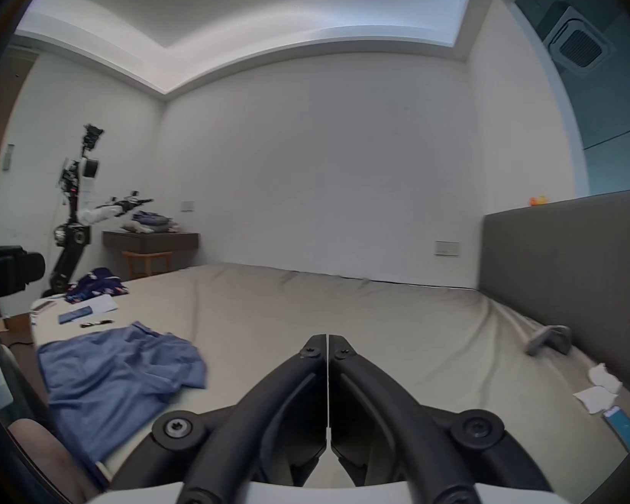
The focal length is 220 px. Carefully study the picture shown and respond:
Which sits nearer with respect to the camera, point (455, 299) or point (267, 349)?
point (267, 349)

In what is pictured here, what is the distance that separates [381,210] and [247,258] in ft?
3.508

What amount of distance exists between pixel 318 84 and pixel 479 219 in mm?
1596

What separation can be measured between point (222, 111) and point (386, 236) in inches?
71.94

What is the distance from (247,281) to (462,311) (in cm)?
114.7

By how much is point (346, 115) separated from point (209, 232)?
1469 millimetres

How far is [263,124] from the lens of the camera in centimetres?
154.6

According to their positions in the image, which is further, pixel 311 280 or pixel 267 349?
pixel 311 280

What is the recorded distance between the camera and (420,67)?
1179 millimetres

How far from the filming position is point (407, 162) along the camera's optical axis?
1.301m

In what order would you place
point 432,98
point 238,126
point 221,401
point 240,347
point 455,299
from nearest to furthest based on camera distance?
1. point 221,401
2. point 240,347
3. point 455,299
4. point 432,98
5. point 238,126

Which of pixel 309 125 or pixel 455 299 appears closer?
pixel 455 299

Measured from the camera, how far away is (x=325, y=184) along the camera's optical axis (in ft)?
4.792

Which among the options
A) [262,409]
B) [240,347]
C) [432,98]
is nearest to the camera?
[262,409]

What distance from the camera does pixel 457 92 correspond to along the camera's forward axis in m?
1.124

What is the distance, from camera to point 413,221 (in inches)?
52.21

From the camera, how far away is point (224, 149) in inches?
65.16

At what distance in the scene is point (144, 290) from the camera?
0.839 metres

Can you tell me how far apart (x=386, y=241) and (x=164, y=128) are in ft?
8.736

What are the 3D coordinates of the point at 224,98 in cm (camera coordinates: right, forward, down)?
(-89.2, 162.9, -145.6)

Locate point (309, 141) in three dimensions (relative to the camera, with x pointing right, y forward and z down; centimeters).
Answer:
(-5.1, 146.5, -81.0)

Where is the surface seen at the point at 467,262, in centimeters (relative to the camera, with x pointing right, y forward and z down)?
(103.6, 123.6, 8.1)

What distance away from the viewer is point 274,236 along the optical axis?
159.3 cm
